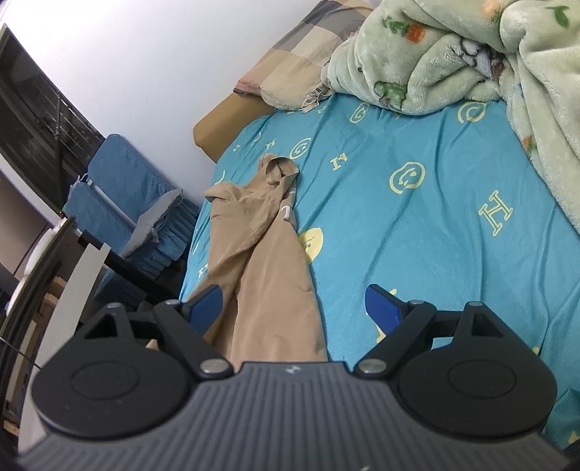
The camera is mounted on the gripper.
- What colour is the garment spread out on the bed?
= Tan or light brown
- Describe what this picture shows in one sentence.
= A tan garment lies on a bed with a patterned blue sheet, with a pillow and a fluffy blanket at the far end and dark gripper fingers in the foreground.
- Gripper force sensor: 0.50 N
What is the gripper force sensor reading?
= 0.50 N
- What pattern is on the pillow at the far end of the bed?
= It has a checked pattern of large squares.
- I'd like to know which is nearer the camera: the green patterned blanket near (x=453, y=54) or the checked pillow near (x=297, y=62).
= green patterned blanket
